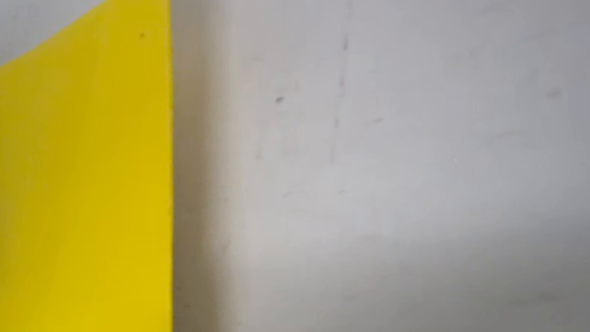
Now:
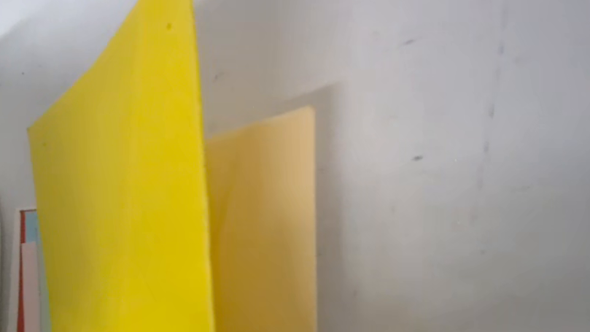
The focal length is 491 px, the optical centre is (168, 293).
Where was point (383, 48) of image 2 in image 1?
out of view
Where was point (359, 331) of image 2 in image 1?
[230, 289]
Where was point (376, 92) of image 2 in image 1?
[240, 35]
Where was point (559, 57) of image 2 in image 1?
out of view
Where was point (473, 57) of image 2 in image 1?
out of view
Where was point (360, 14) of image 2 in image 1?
out of view
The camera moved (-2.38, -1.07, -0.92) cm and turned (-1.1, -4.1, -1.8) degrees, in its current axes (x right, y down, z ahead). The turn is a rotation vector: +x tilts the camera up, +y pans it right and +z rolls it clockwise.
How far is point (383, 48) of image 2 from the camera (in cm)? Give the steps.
In image 1: out of view, so can't triangulate
Depth by eye ≈ 11.5 cm
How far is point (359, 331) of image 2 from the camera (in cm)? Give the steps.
In image 1: (230, 289)
Lens distortion: small
Without the rotation = (230, 289) rotated by (1.1, 4.1, 1.8) degrees = (266, 282)
Shift in x = 266 - 359 = -93 px
Pixels from centre = 266 - 168 = 98 px
Depth = (focal length * move right - pixels from centre * move ahead) / shift = (491 * (-2.38) - 98 * (-0.92)) / (-93) = (-1168.58 - (-90.16)) / (-93) = -1078.42 / (-93) = 11.6 cm
